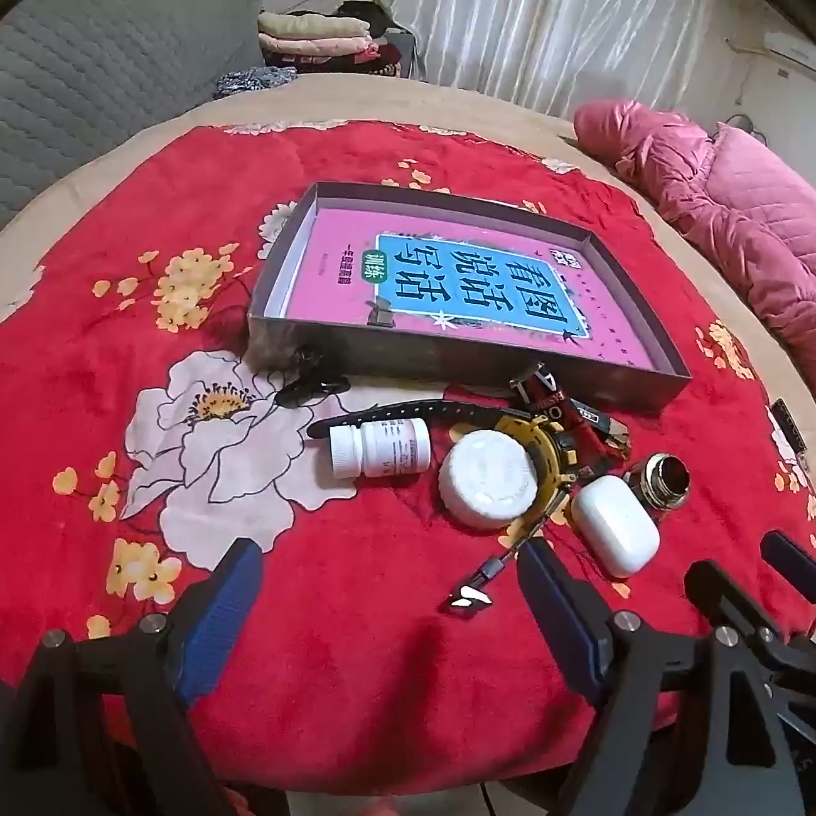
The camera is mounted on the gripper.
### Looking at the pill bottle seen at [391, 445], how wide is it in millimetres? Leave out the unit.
26

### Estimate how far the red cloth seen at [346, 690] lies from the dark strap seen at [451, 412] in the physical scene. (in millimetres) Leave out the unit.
145

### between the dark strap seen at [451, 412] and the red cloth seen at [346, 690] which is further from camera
dark strap

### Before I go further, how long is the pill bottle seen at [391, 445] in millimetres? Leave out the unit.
46

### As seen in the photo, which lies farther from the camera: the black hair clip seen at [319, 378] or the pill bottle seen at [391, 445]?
black hair clip

